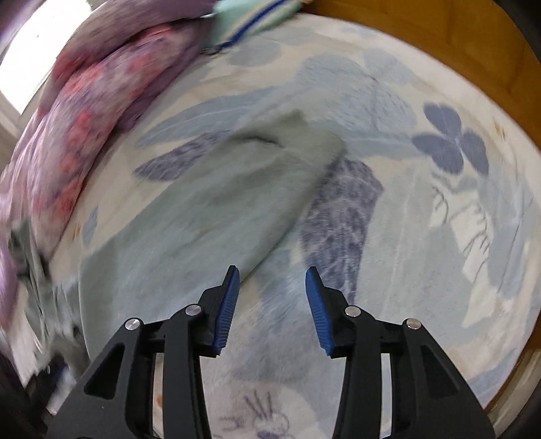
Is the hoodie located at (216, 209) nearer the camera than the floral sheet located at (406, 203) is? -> nope
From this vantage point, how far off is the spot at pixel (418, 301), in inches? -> 6.1 in
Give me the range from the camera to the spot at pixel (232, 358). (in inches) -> 6.6 in
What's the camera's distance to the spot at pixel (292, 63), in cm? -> 28.5 cm
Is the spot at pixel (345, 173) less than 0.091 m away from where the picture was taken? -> nope
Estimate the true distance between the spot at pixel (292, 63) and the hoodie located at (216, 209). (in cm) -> 28.7 cm
